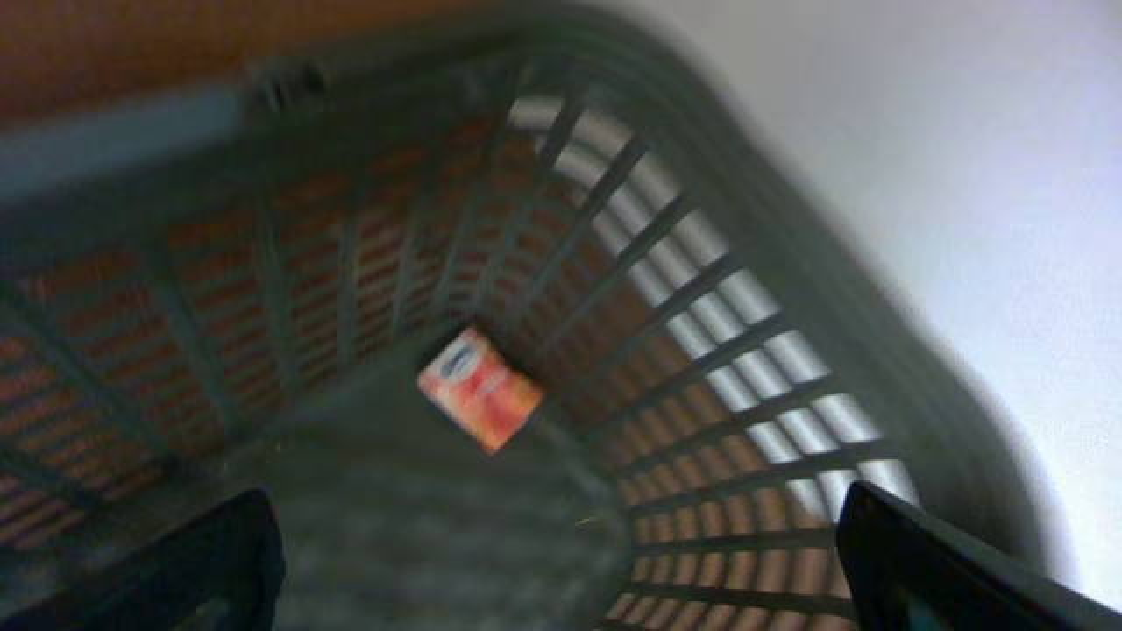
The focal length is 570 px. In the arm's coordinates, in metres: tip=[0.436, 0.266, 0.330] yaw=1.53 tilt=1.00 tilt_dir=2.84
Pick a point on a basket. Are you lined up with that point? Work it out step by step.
Basket: pixel (488, 169)
Where the gripper would land if lowered vertically: (370, 590)
Gap right in the image: about 0.009 m
Gap up in the image: about 0.181 m
Image right, in the arm's axes = (cos(yaw), sin(yaw)) = (cos(1.53), sin(1.53)) = (0.041, 0.999)
Image up, in the arm's axes = (-sin(yaw), cos(yaw)) = (-0.999, 0.041)
Move = gap right * image right + gap up * image up = 0.009 * (0.041, 0.999) + 0.181 * (-0.999, 0.041) = (-0.180, 0.016) m
Target = tip + move = (0.436, 0.266) + (-0.180, 0.016) = (0.256, 0.282) m
Length of the move = sqrt((-0.180)^2 + 0.016^2) = 0.181 m
Lined up (within 0.02 m)? 0.181 >= 0.02, so no
